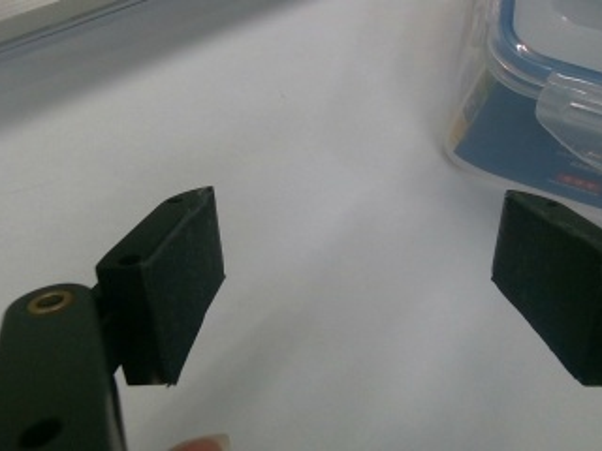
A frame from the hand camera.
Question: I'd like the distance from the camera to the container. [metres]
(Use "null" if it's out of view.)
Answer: 0.131 m

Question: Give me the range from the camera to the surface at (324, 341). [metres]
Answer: 0.148 m

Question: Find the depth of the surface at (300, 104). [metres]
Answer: 0.203 m

